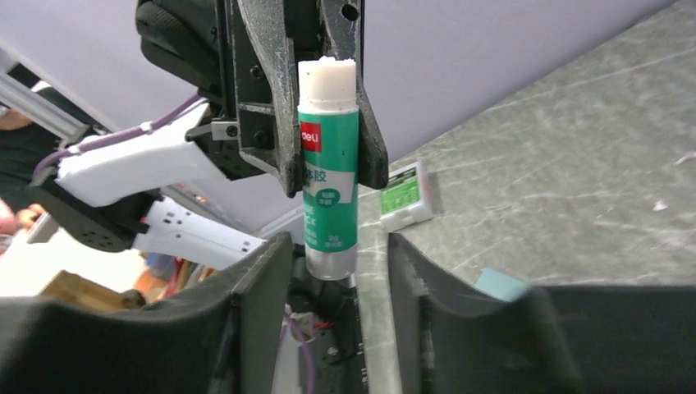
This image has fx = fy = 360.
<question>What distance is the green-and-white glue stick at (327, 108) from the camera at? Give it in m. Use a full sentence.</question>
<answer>The estimated depth of the green-and-white glue stick at (327, 108) from the camera is 0.107 m.</answer>
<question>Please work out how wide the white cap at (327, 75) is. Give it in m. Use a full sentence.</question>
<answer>A gripper closing on the white cap at (327, 75) needs an opening of about 0.017 m.</answer>
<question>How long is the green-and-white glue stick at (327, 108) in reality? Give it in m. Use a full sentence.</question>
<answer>The span of the green-and-white glue stick at (327, 108) along its longest direction is 0.073 m.</answer>
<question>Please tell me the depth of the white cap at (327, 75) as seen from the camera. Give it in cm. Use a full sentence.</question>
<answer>The z-distance from the camera to the white cap at (327, 75) is 10.5 cm.</answer>
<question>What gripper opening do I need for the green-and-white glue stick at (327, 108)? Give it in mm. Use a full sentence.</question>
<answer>The green-and-white glue stick at (327, 108) is approximately 16 mm in width.</answer>
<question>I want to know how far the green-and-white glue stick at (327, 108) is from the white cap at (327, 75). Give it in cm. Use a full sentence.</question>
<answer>The straight-line distance between the green-and-white glue stick at (327, 108) and the white cap at (327, 75) is 1.0 cm.</answer>
